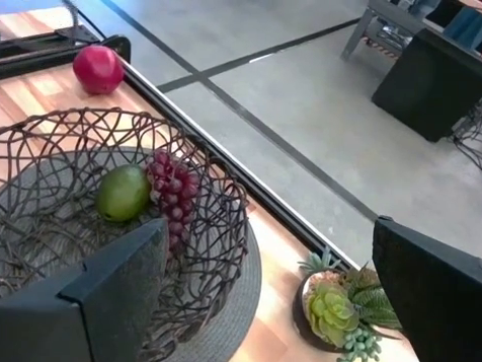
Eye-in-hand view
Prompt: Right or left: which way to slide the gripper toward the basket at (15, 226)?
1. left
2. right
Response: 1

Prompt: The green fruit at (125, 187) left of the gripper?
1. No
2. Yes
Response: 2

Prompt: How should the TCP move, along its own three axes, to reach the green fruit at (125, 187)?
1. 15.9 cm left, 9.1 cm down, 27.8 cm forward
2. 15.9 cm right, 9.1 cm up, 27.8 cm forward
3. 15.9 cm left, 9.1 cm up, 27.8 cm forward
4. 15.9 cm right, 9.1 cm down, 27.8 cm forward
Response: 1

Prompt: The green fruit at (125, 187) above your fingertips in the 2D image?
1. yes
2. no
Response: 1

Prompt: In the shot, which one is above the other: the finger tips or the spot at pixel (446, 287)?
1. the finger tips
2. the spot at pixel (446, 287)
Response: 1

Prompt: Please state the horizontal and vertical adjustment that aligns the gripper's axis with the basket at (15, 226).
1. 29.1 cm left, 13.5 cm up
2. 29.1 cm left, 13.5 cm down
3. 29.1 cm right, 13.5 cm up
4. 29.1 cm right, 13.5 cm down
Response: 2

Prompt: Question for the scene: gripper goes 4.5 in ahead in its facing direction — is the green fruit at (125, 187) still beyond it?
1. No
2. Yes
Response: 2

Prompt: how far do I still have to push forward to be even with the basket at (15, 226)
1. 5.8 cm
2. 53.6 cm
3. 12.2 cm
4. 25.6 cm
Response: 4

